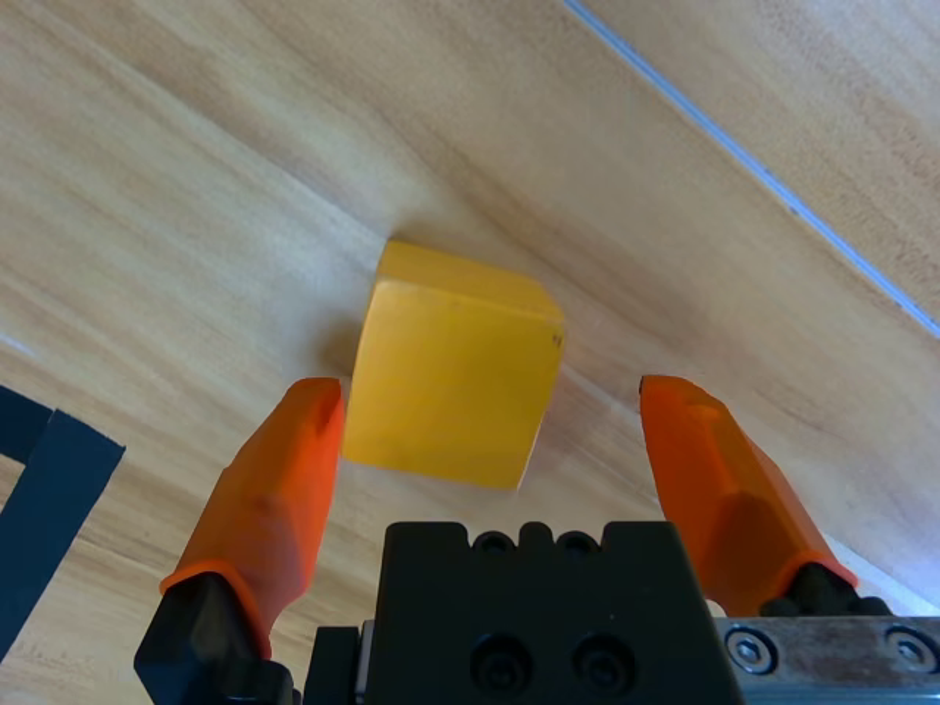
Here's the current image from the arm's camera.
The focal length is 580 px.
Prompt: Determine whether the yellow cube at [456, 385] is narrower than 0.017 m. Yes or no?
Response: No.

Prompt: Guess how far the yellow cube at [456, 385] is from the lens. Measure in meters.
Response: It's about 0.114 m away.

